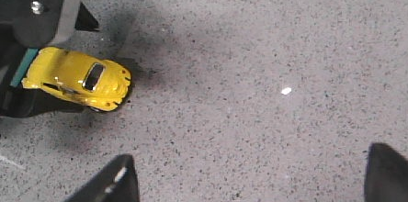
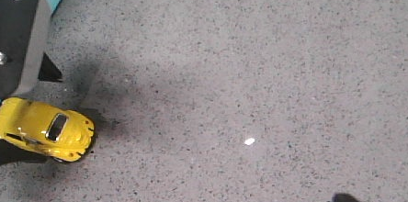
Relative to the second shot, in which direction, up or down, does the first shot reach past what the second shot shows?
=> down
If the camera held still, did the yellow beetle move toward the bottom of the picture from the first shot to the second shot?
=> yes
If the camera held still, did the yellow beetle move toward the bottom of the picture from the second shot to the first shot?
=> no
